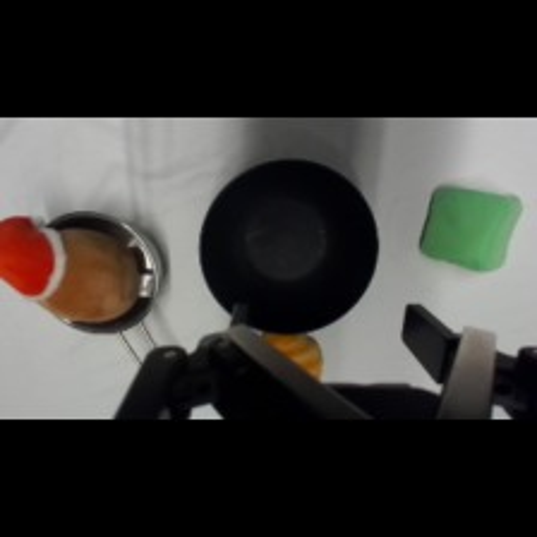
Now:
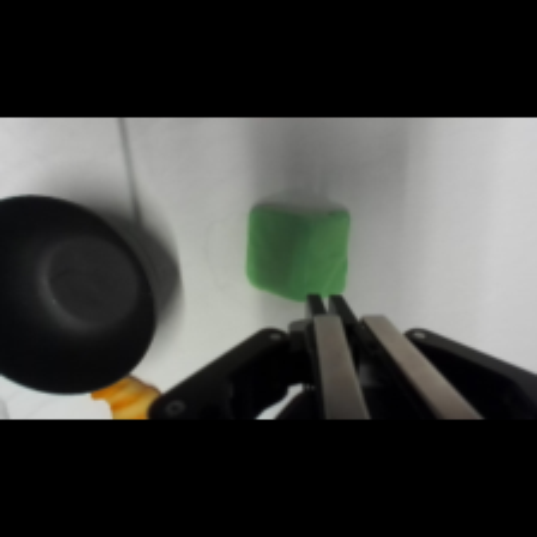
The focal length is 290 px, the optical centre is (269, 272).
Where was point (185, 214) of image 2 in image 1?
[377, 190]
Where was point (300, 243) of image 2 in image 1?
[490, 221]
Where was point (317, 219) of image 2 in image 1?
[508, 203]
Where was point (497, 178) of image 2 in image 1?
out of view
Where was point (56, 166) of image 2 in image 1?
[278, 139]
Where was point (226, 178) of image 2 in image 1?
[419, 162]
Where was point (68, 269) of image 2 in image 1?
[268, 228]
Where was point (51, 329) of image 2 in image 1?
[248, 278]
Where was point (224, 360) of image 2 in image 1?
on the gripper
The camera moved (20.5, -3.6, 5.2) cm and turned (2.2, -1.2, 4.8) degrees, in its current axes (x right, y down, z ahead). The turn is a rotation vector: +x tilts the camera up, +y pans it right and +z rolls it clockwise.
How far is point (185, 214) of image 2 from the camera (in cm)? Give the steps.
In image 1: (377, 190)
Lens distortion: small
With the camera's turn undone = (377, 190) rotated by (-2.2, 1.2, -4.8) degrees = (376, 192)
Shift in x = 376 - 185 = 191 px
Pixels from centre = 376 - 269 = 107 px
Depth = (focal length * move right - pixels from centre * move ahead) / shift = (290 * 20.5 - 107 * 5.2) / 191 = (5945 - 556.4) / 191 = 5388.6 / 191 = 28.2 cm
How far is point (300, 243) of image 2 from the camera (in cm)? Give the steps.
In image 1: (490, 221)
Lens distortion: small
With the camera's turn undone = (490, 221) rotated by (-2.2, 1.2, -4.8) degrees = (493, 213)
Shift in x = 493 - 300 = 193 px
Pixels from centre = 493 - 269 = 224 px
Depth = (focal length * move right - pixels from centre * move ahead) / shift = (290 * 20.5 - 224 * 5.2) / 193 = (5945 - 1164.8) / 193 = 4780.2 / 193 = 24.8 cm
